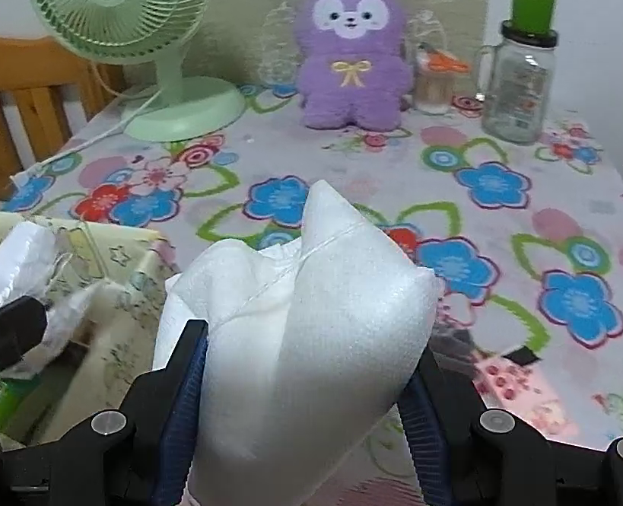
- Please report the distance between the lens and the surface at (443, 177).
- 46.9 centimeters
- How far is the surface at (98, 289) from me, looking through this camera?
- 23.9 centimeters
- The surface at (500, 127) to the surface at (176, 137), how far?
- 39.6 centimeters
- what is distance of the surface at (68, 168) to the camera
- 50.5 centimeters
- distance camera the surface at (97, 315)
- 21.7 centimeters
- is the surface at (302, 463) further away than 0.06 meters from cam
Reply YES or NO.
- YES
